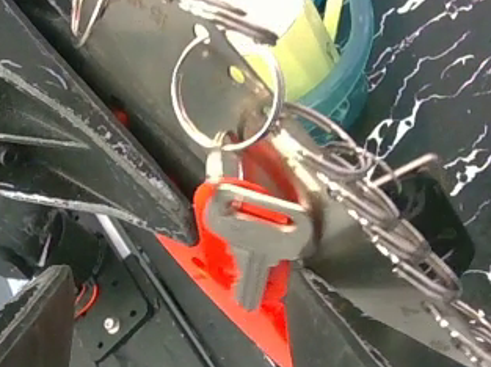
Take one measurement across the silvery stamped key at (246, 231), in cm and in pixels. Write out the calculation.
Real size ~ 2.2 cm
Endpoints: (210, 199), (279, 261)
Size in the image = sqrt((279 - 210)**2 + (261 - 199)**2) = 93 px
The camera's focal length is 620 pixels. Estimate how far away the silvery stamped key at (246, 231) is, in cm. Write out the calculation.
Distance = focal length * real size / size in the image = 620 * 2.2 / 93 = 14.7 cm
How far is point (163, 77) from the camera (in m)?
0.135
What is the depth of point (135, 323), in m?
0.516
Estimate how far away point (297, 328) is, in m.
0.134
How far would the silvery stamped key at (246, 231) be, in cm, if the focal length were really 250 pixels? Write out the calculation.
Distance = focal length * real size / size in the image = 250 * 2.2 / 93 = 5.9 cm
